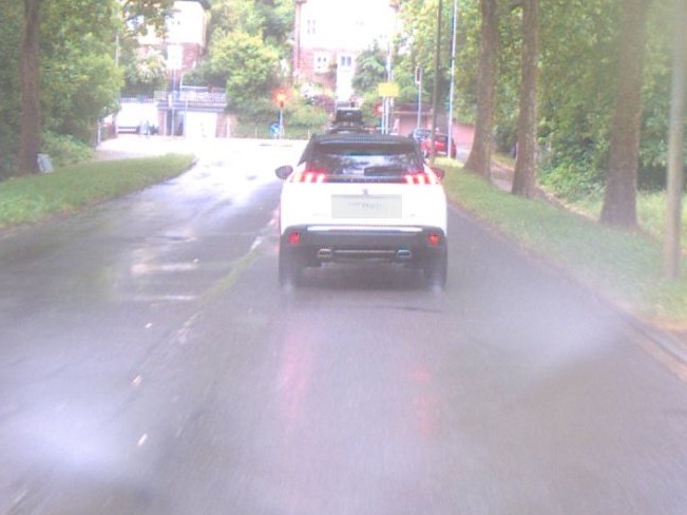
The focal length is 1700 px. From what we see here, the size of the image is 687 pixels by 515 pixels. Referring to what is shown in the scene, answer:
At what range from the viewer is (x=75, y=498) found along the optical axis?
7.33 meters

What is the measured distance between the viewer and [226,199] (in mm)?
16848

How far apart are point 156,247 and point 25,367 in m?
5.22

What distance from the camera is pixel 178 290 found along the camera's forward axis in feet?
55.6

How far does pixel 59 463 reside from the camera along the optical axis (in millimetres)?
8104

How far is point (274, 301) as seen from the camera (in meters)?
15.9

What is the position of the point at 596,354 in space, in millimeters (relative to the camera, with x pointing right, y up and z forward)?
(1852, -670, 12447)

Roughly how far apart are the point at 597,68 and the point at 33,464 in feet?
172

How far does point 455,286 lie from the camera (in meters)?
17.0

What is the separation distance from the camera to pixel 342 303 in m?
16.8

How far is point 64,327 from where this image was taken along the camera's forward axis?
44.5ft

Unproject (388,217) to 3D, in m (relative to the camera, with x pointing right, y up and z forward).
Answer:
(0.45, 0.37, 16.86)

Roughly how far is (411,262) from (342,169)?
112 cm

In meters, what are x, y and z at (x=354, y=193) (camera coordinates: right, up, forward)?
(0.11, 0.60, 16.80)

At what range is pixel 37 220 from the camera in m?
28.0

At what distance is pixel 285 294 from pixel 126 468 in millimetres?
8448
